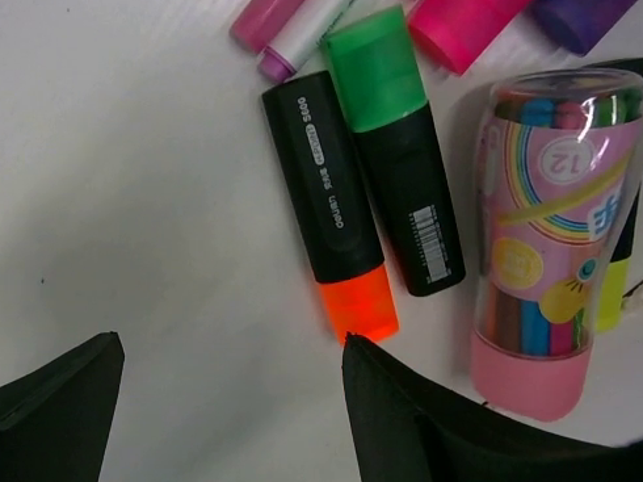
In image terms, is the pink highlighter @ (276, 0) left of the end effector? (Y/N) N
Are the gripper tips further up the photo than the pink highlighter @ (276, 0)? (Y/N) N
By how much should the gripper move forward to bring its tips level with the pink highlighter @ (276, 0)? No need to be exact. 9 cm
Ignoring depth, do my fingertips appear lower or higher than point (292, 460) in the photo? higher
